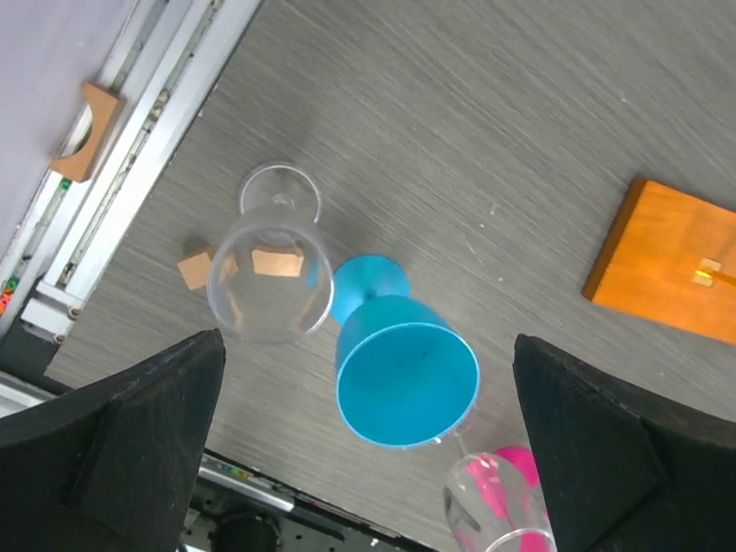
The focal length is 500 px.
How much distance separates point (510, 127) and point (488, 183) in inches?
1.96

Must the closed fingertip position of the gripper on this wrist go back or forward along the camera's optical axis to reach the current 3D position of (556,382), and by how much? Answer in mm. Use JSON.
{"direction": "back", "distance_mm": 35}

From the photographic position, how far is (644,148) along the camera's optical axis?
17.39 inches

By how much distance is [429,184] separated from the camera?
1.387 ft

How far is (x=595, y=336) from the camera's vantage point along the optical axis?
495 millimetres

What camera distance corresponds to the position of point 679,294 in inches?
18.55

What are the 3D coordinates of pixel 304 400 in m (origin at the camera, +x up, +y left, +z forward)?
(-0.118, 0.060, 0.469)

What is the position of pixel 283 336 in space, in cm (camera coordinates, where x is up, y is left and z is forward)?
(-2.8, 3.9, 22.9)

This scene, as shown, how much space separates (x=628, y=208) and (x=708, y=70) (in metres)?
0.137

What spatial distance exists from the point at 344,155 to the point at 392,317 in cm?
17.5

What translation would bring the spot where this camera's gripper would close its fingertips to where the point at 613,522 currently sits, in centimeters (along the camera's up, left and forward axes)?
(-2.5, -4.5, -6.2)

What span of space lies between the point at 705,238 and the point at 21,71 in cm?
55.1

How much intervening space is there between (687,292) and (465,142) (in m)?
0.266

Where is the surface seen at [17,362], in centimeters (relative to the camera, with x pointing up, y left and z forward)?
(-7.5, 30.3, 43.0)

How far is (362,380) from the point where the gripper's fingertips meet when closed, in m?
0.195

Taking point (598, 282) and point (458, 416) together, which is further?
point (598, 282)

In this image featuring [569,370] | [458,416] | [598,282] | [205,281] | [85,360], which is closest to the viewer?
[569,370]

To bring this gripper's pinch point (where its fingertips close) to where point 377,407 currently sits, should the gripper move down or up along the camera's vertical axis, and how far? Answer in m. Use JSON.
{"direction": "down", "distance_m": 0.067}

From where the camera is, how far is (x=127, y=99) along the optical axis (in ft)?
1.293

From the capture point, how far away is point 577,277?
47.2cm

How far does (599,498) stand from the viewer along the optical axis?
9.2 centimetres

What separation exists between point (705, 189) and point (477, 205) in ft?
0.745

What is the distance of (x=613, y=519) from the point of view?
0.286 ft

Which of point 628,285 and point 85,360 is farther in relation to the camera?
point 628,285

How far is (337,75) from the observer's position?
386 millimetres

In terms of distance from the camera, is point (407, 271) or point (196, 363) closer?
point (196, 363)

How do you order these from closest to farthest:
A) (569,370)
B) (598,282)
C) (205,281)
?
1. (569,370)
2. (205,281)
3. (598,282)
